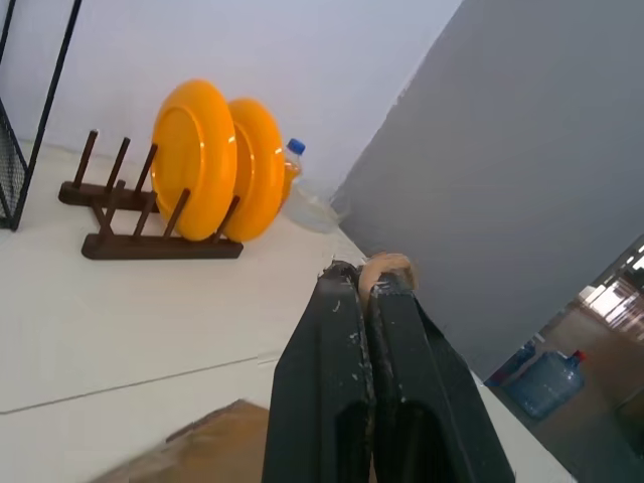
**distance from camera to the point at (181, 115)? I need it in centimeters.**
43 centimeters

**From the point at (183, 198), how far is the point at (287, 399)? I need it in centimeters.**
41 centimeters

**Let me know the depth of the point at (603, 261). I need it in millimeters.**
716 millimeters

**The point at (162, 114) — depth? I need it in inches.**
18 inches

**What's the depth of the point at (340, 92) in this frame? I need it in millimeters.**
790 millimeters

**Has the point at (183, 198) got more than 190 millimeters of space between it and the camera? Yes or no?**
yes

